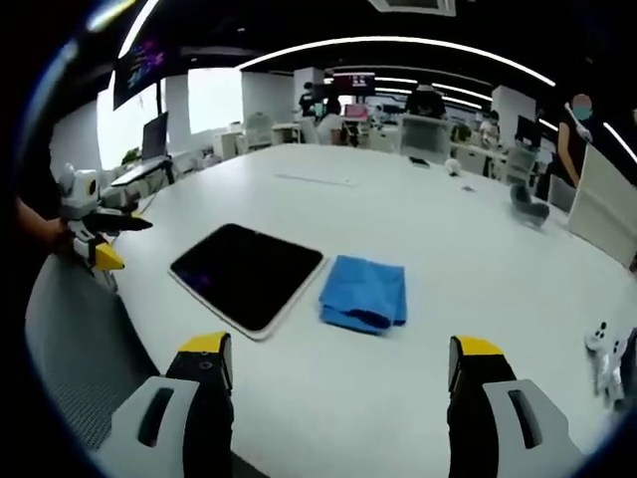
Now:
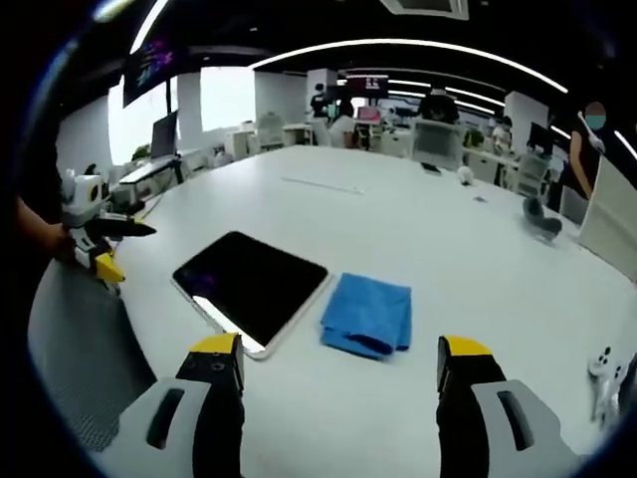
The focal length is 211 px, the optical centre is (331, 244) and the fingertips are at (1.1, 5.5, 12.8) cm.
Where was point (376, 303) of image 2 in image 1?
[372, 281]
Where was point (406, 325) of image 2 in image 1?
[401, 301]
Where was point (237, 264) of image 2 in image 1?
[234, 253]
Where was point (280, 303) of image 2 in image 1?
[277, 286]
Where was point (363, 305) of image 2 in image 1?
[360, 284]
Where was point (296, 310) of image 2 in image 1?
[294, 291]
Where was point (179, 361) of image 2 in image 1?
[170, 359]
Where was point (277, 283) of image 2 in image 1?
[274, 268]
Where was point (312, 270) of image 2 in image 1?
[307, 255]
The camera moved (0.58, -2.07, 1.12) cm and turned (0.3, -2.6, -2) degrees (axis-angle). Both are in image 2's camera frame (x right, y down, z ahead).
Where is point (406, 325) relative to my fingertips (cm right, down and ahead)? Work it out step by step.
Match in image 1: (401, 301)
Lens distortion: too large to triangulate
Estimated depth ≈ 21.6 cm
Right of the camera ≈ 8.5 cm
Down from the camera ≈ 9.2 cm
From the fingertips = (right, down, depth) − fingertips = (8.5, 9.2, 21.6) − (1.1, 5.5, 12.8) = (7.4, 3.7, 8.8) cm
Would the fingertips close on that exact spot? no
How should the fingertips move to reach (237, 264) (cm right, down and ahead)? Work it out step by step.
Match in image 1: (234, 253)
Lens distortion: too large to triangulate
Estimated depth ≈ 30.7 cm
Right of the camera ≈ -14.9 cm
Down from the camera ≈ 3.2 cm
From the fingertips = (right, down, depth) − fingertips = (-14.9, 3.2, 30.7) − (1.1, 5.5, 12.8) = (-16.0, -2.3, 17.9) cm
Would the fingertips close on that exact spot? no
